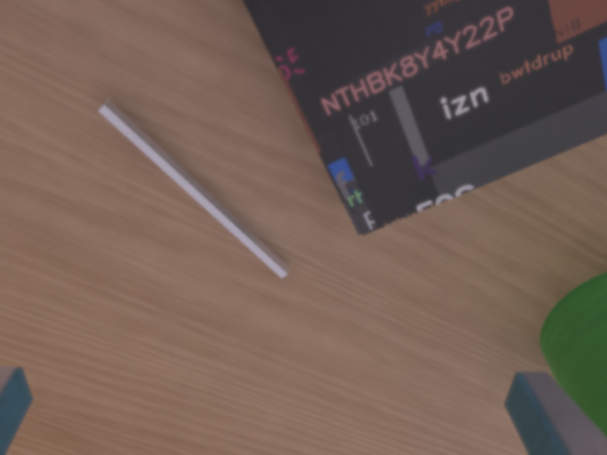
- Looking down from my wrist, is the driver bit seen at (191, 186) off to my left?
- yes
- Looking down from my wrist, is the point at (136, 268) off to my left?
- yes
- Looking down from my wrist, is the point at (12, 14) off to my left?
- yes
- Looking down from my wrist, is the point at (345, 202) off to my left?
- no
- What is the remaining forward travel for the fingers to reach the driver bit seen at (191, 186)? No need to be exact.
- 7cm
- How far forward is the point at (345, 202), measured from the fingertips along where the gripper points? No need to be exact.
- 6cm
